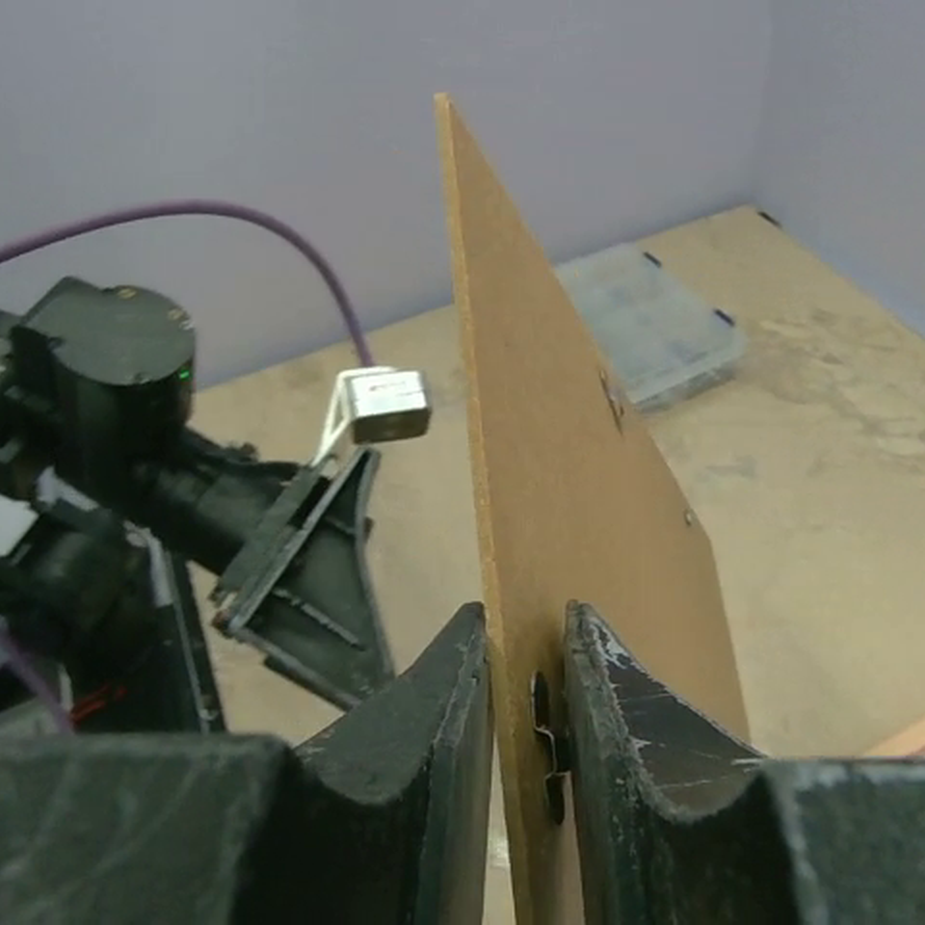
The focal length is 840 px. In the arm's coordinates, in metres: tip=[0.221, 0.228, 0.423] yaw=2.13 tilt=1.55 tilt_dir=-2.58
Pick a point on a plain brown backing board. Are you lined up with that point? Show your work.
Plain brown backing board: at (592, 538)
Where the gripper would land, going straight down: (533, 622)
Error right in the picture ~ 0.011 m
Error up in the picture ~ 0.037 m
Picture right, in the arm's axes = (cos(yaw), sin(yaw)) = (cos(2.13), sin(2.13)) = (-0.531, 0.848)
Picture up, in the arm's axes = (-sin(yaw), cos(yaw)) = (-0.848, -0.531)
Move = error right * picture right + error up * picture up = 0.011 * (-0.531, 0.848) + 0.037 * (-0.848, -0.531) = (-0.037, -0.010) m
New position = tip + move = (0.221, 0.228) + (-0.037, -0.010) = (0.184, 0.218) m
Distance to move = sqrt((-0.037)**2 + (-0.010)**2) = 0.038 m
Lined up (within 0.02 m)? 0.038 >= 0.02, so no
